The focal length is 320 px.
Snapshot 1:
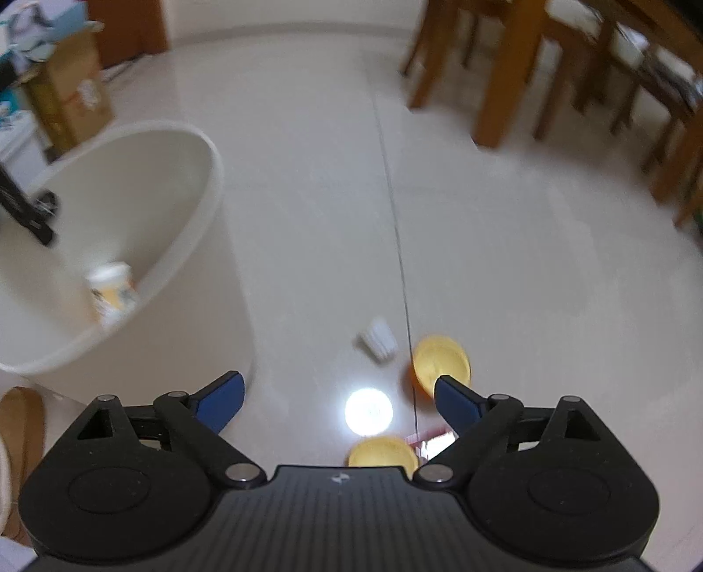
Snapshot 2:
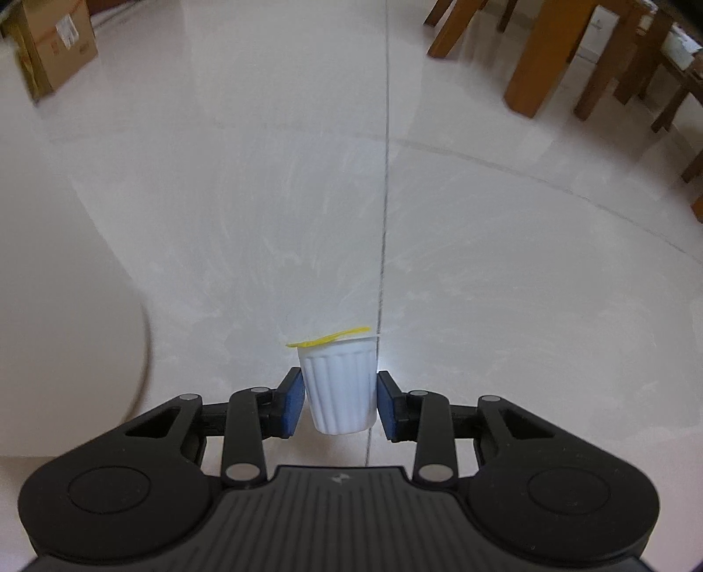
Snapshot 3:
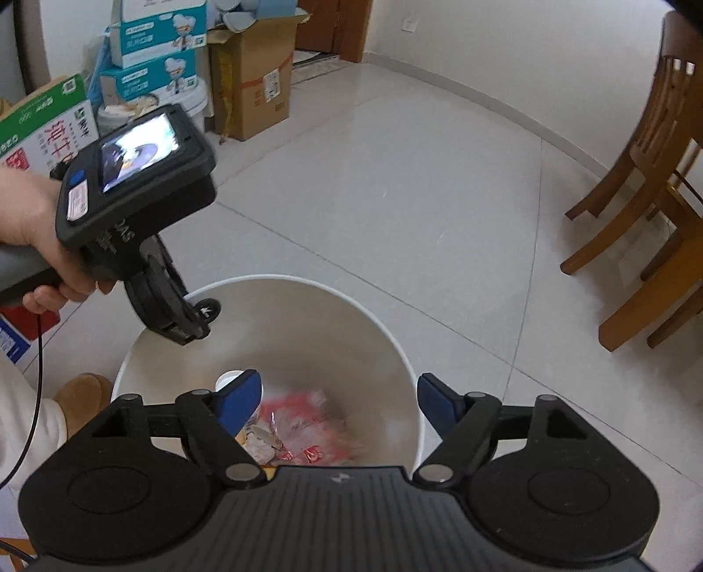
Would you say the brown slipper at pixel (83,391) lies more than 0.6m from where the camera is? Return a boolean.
False
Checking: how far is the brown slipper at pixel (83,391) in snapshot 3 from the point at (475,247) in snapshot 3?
About 0.862m
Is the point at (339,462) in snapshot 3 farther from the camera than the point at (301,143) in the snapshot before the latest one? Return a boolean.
False
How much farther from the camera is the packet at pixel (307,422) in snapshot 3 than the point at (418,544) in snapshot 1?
0.320m
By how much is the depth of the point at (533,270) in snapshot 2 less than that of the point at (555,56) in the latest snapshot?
0.644m
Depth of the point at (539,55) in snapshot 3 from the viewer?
About 1.052m
